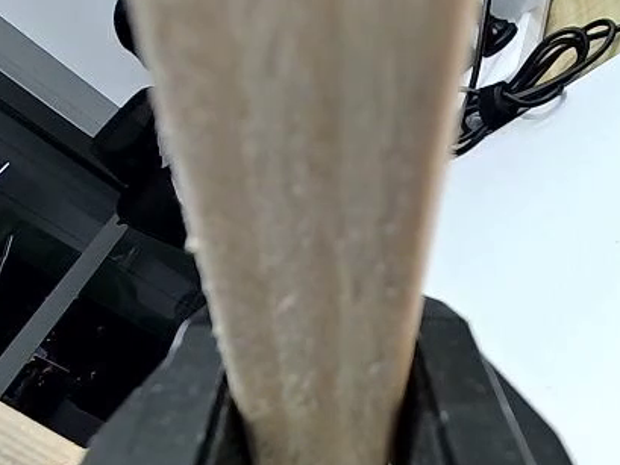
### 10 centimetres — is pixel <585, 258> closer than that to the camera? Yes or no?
no

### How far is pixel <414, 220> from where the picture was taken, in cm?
Pixel <414, 220> sits about 5.0 centimetres away.

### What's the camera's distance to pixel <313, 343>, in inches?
2.2 inches or so.

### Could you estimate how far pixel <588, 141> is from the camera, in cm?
Close to 29.4 centimetres.

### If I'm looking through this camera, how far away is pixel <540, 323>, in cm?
Close to 23.1 centimetres.

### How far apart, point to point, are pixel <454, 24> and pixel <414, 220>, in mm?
Roughly 19 millimetres in a straight line.

